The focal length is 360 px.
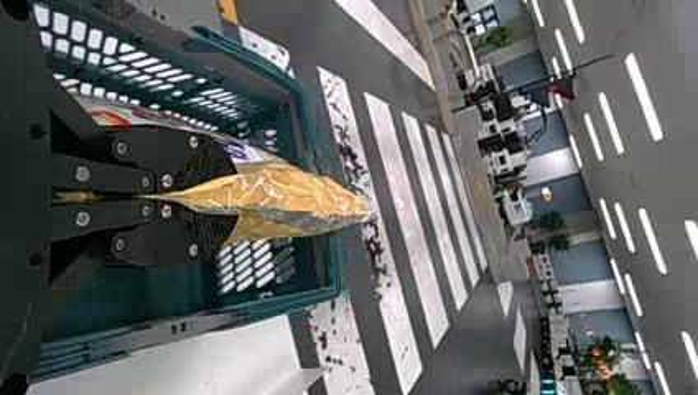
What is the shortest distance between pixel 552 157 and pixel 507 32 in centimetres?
481.4

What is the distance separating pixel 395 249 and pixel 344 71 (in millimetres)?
1471

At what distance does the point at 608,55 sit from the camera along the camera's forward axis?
5630 mm

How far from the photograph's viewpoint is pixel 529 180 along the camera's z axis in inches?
491.47

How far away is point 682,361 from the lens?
23.563 ft

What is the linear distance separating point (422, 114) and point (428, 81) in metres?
1.323

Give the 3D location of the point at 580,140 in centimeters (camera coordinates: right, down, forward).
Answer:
(699.2, -167.3, 1072.0)

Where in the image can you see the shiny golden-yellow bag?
[288, 196]

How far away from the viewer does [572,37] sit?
25.210ft

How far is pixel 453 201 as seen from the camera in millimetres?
4980

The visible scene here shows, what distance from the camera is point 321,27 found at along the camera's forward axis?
272.2 centimetres

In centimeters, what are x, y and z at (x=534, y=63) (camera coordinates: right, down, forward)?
(638.4, -458.4, 1223.6)

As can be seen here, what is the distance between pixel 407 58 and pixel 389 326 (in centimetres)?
385.9

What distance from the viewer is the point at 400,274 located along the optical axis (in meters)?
2.717

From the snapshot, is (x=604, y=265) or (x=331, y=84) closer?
(x=331, y=84)

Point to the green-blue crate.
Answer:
(316,283)

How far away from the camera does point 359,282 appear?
7.065 feet

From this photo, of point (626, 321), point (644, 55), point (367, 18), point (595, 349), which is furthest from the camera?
point (626, 321)

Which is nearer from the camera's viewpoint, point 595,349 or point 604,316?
point 595,349
